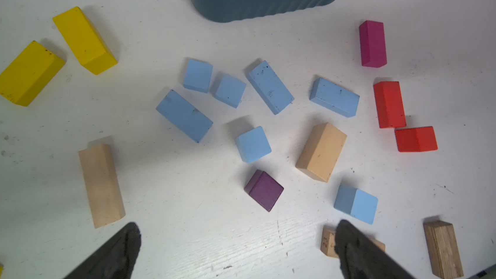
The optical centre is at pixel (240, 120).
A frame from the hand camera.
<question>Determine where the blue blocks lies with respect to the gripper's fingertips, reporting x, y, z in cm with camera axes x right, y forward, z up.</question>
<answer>(3.8, 15.0, 8.8)</answer>
